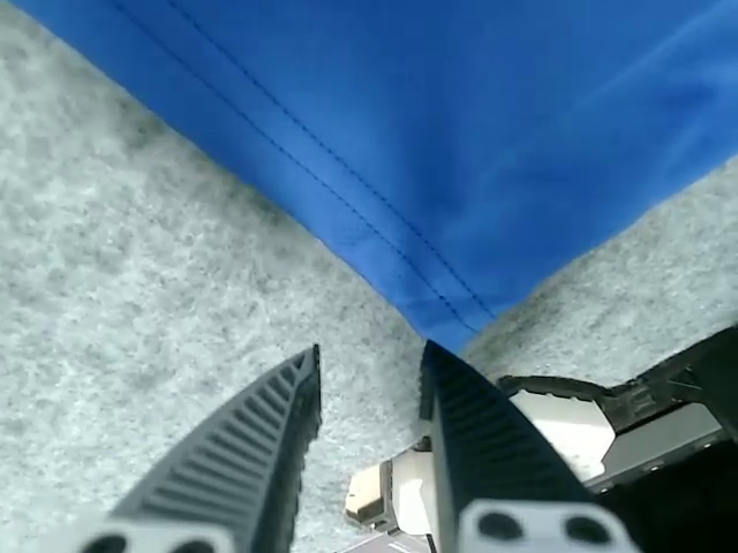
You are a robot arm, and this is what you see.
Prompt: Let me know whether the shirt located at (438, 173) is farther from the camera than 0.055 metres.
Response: yes

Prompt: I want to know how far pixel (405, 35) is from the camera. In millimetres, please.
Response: 101 millimetres

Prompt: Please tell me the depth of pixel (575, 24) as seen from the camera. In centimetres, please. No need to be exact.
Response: 11 centimetres

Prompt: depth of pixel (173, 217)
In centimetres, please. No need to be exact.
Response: 12 centimetres

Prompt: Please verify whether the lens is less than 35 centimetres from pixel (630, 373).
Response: yes

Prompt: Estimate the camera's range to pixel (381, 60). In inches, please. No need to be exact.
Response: 4 inches

